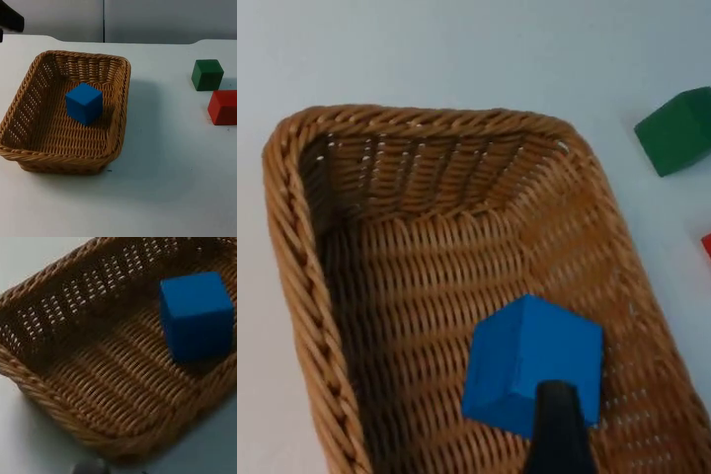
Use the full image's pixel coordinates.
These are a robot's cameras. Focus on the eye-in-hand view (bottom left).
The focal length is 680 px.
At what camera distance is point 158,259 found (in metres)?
0.642

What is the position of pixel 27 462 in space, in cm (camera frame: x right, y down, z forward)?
(-6.9, 8.1, 51.8)

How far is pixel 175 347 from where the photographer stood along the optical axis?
550 millimetres

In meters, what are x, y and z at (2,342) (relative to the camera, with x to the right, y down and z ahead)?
(-0.095, -0.011, 0.554)

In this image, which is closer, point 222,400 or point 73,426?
point 73,426

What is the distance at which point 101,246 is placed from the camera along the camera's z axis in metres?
0.597

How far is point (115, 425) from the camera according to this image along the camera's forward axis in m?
0.525

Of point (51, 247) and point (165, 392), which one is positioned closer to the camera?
point (165, 392)

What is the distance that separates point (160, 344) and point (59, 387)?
0.314 ft

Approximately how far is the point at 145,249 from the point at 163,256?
0.94 inches

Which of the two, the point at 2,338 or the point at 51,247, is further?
the point at 51,247

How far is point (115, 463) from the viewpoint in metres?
0.507

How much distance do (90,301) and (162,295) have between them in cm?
7.9

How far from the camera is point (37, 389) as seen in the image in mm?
479

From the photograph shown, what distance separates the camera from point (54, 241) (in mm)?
704

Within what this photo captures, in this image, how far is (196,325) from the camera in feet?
1.760

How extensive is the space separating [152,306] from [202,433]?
0.465ft

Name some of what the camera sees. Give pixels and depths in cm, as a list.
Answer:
- blue cube (196, 315): 52.9 cm
- basket (64, 424): 46.0 cm
